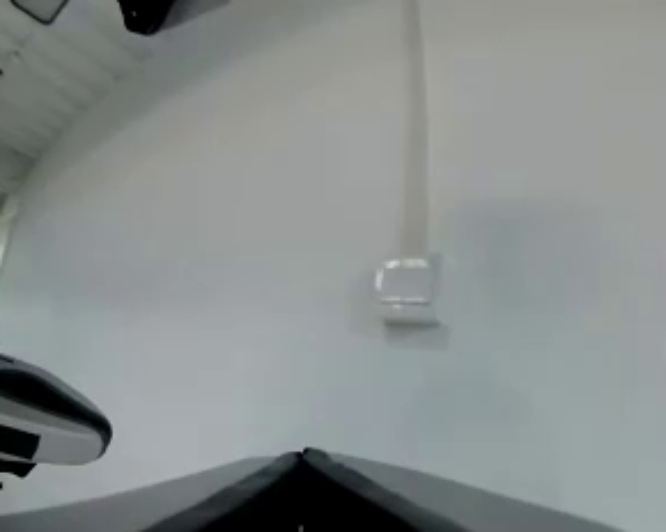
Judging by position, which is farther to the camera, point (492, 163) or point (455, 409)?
point (492, 163)

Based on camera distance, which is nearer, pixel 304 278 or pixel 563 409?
pixel 563 409

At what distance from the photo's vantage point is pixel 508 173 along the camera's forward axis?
16.41 inches

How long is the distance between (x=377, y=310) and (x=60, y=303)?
111.1cm

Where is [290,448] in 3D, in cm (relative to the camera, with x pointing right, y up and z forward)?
(-5.7, -25.1, 44.1)

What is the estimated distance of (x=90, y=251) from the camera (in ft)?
3.095

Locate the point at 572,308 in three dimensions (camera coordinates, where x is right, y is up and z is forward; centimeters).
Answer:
(26.1, -4.4, 33.8)

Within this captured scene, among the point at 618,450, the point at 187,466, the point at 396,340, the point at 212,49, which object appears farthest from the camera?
the point at 212,49

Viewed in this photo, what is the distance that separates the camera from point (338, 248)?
1.661 ft

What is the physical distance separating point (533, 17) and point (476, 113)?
22.2 centimetres

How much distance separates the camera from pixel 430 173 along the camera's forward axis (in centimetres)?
47.2

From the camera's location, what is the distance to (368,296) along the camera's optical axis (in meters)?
0.460

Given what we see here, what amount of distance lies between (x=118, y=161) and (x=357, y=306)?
1033 mm

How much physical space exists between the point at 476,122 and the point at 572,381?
355mm

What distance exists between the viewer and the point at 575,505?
0.273 meters

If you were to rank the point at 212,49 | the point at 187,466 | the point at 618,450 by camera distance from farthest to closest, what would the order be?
the point at 212,49, the point at 187,466, the point at 618,450

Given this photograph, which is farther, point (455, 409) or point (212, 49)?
point (212, 49)

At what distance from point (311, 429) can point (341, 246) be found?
261 mm

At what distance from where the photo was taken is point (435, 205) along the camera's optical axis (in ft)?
1.489

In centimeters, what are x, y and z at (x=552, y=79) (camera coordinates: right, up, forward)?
(31.2, 26.5, 42.0)

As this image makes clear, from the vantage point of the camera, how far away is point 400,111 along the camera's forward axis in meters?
0.527

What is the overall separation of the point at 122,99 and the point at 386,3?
1.177m

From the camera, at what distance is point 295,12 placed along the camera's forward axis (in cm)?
78.5
